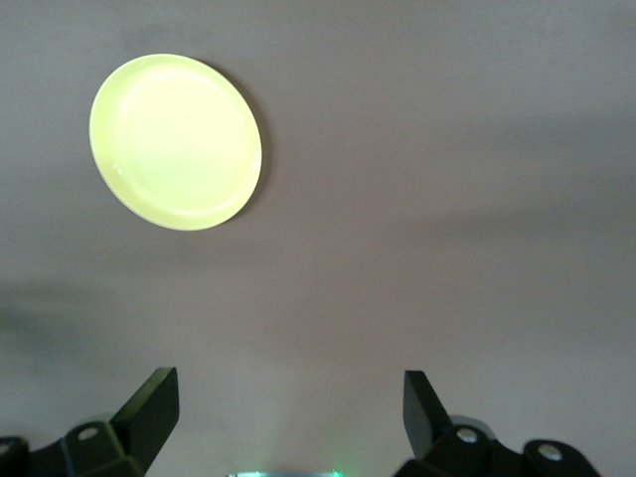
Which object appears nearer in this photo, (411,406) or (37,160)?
(411,406)

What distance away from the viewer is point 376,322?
0.503 metres

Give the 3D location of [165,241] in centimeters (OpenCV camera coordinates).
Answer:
(-19.1, 0.2, 47.4)

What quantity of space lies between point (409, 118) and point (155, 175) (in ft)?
0.944

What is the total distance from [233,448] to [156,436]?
565 millimetres

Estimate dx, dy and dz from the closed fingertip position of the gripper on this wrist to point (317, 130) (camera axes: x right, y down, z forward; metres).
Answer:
(0.008, -0.176, 0.245)

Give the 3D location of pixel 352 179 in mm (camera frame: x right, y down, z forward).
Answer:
(35, -67, 428)

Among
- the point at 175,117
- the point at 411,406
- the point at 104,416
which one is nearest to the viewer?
the point at 411,406

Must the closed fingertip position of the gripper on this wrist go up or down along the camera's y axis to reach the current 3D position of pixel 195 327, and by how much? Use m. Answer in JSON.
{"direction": "down", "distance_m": 0.060}

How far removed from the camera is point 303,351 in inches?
20.83

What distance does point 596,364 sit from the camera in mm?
509

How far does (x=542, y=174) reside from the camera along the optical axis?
414mm

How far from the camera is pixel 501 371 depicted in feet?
1.717

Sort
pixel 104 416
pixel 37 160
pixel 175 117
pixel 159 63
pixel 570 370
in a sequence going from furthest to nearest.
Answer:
pixel 104 416
pixel 570 370
pixel 37 160
pixel 175 117
pixel 159 63

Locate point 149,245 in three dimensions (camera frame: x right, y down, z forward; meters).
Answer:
(-0.213, 0.007, 0.477)

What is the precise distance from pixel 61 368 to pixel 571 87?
748 millimetres

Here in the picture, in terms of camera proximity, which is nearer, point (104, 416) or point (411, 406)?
point (411, 406)

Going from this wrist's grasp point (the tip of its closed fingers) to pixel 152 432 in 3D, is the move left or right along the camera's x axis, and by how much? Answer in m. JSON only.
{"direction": "left", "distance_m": 0.045}

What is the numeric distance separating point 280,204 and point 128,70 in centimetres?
20.6

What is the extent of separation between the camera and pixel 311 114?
1.321 feet

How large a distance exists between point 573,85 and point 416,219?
0.201m

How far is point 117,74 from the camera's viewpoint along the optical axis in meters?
0.384

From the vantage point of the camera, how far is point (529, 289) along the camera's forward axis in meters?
0.471

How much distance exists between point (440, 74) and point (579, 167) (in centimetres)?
18.3

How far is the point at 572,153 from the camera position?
40.3 centimetres

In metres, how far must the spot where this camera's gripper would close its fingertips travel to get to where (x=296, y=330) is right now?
0.358

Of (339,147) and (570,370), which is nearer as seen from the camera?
(339,147)
